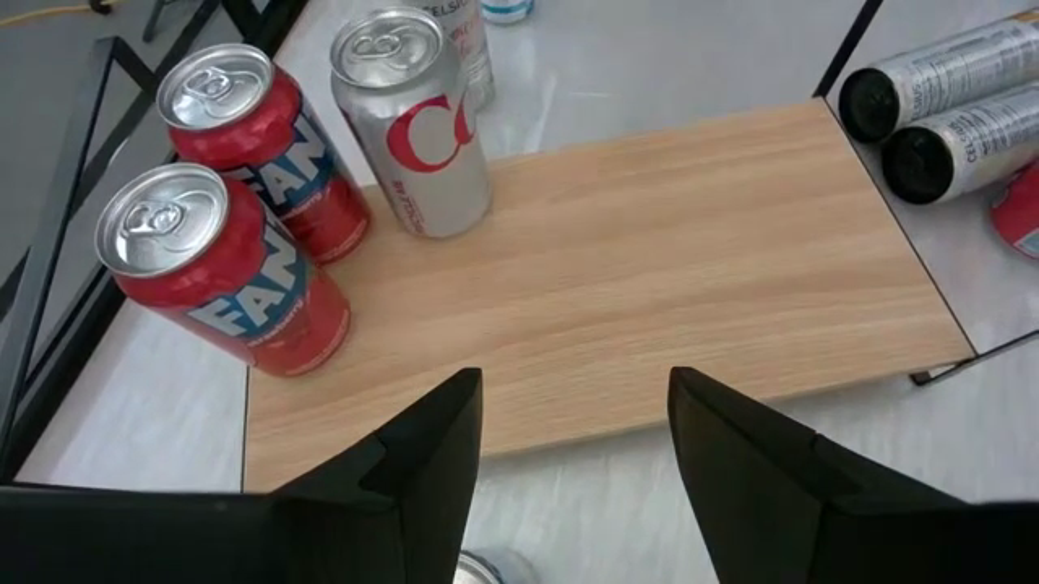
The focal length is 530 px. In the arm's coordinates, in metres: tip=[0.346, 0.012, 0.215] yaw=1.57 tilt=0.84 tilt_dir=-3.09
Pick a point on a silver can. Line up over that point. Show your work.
Silver can: at (413, 132)
Going straight down, the gripper lands at: (569, 509)
Error right in the picture: about -0.068 m
Error up in the picture: about 0.153 m
Picture right, in the arm's axes = (cos(yaw), sin(yaw)) = (cos(1.57), sin(1.57)) = (0.001, 1.000)
Picture up, in the arm's axes = (-sin(yaw), cos(yaw)) = (-1.000, 0.001)
Move = error right * picture right + error up * picture up = -0.068 * (0.001, 1.000) + 0.153 * (-1.000, 0.001) = (-0.153, -0.068) m
New position = tip + move = (0.346, 0.012) + (-0.153, -0.068) = (0.193, -0.056) m
Length of the move = sqrt((-0.153)^2 + (-0.068)^2) = 0.167 m
Lined up already (within 0.02 m)? 0.167 >= 0.02, so no
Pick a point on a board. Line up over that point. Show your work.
Board: at (651, 244)
Going straight down, the gripper lands at: (569, 509)
Error right in the picture: about 0.056 m
Error up in the picture: about 0.144 m
Picture right, in the arm's axes = (cos(yaw), sin(yaw)) = (cos(1.57), sin(1.57)) = (0.001, 1.000)
Picture up, in the arm's axes = (-sin(yaw), cos(yaw)) = (-1.000, 0.001)
Move = error right * picture right + error up * picture up = 0.056 * (0.001, 1.000) + 0.144 * (-1.000, 0.001) = (-0.144, 0.056) m
New position = tip + move = (0.346, 0.012) + (-0.144, 0.056) = (0.202, 0.068) m
Length of the move = sqrt((-0.144)^2 + 0.056^2) = 0.155 m
Lined up already (within 0.02 m)? 0.155 >= 0.02, so no
